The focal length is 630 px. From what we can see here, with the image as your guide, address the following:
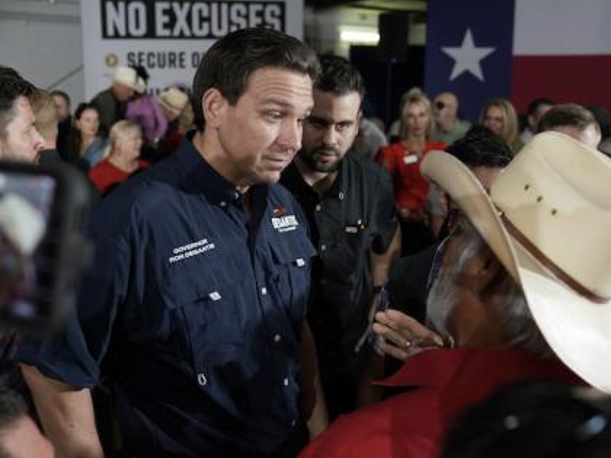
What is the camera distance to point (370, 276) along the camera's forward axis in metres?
2.69

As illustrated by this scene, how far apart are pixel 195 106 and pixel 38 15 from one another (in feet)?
35.5

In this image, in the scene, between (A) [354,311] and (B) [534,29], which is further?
(B) [534,29]

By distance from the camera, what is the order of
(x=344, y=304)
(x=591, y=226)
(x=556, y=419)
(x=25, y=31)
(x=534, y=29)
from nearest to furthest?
(x=556, y=419), (x=591, y=226), (x=344, y=304), (x=534, y=29), (x=25, y=31)

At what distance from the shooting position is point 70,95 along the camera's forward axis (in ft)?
38.5

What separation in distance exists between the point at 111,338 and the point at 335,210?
4.31ft

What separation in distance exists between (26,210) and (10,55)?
11.8 meters

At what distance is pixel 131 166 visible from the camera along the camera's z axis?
406 cm

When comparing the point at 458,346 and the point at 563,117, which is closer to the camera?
the point at 458,346

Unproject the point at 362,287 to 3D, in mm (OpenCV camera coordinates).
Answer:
(233, 237, 2575)

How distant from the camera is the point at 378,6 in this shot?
15772 millimetres

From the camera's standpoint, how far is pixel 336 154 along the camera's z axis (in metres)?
2.54

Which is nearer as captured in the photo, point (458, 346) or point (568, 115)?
point (458, 346)

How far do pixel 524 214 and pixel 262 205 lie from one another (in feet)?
2.44

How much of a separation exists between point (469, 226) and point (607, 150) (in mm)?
2973

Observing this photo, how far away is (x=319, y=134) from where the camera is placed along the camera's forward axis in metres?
2.52

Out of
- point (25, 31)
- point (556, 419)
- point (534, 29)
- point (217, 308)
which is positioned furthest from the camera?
point (25, 31)

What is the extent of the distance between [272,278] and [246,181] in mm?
257

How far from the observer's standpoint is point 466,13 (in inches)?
253

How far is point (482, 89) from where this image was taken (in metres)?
6.39

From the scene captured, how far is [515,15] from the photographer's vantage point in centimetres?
628

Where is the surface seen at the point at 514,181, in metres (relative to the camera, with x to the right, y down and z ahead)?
(0.39, -0.09, 1.20)

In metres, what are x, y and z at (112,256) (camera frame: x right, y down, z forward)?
(-0.41, 0.06, 1.35)
